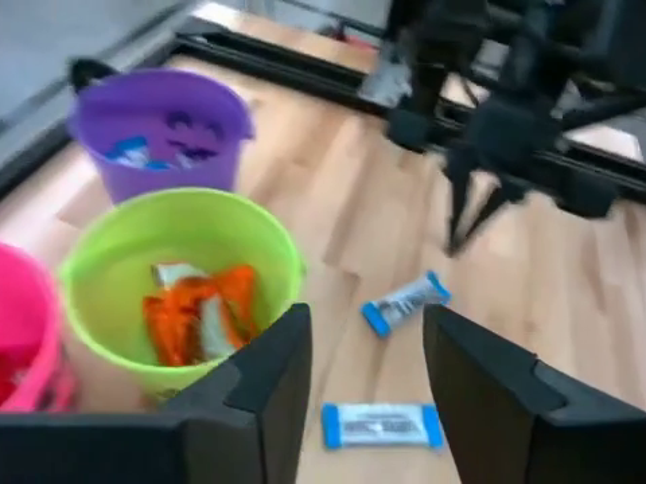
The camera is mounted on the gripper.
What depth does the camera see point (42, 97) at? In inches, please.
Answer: I'd say 73.1 inches.
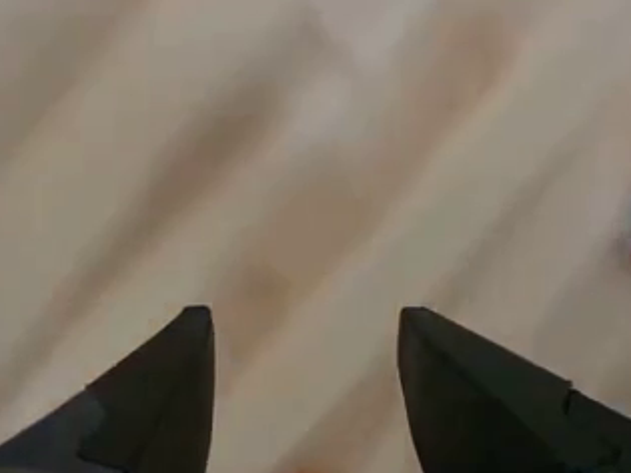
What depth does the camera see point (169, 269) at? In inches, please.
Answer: I'd say 11.1 inches.
